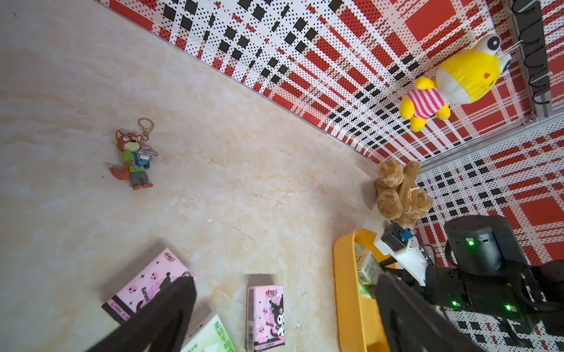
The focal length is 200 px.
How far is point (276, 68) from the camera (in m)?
0.50
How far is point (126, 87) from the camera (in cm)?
31.1
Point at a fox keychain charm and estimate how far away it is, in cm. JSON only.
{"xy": [138, 155], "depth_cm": 26.8}
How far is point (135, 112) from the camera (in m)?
0.30
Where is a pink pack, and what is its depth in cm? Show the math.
Location: (265, 298)
Opposite edges: (246, 319), (283, 317)
Size in the image = √((283 - 246)² + (319 - 317)²) = 37 px
Real size ≈ 5.6 cm
Depth = focal length · real size / size in the image = 200 · 5.6 / 37 = 30.3 cm
